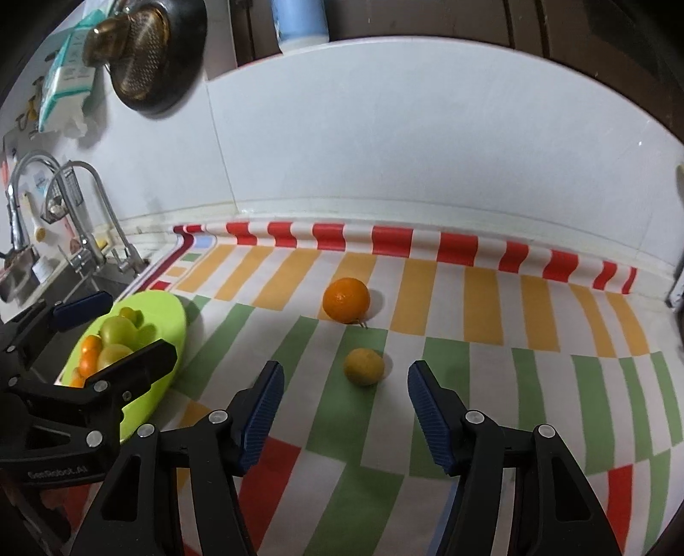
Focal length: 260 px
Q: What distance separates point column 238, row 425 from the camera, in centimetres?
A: 7.1cm.
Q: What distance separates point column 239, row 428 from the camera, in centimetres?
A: 7.0cm.
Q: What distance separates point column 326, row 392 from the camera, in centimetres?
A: 18.5cm.
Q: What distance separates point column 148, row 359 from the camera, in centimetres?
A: 9.4cm.
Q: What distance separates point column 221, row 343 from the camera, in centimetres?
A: 22.9cm.
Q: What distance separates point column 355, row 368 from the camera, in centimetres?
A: 17.9cm.
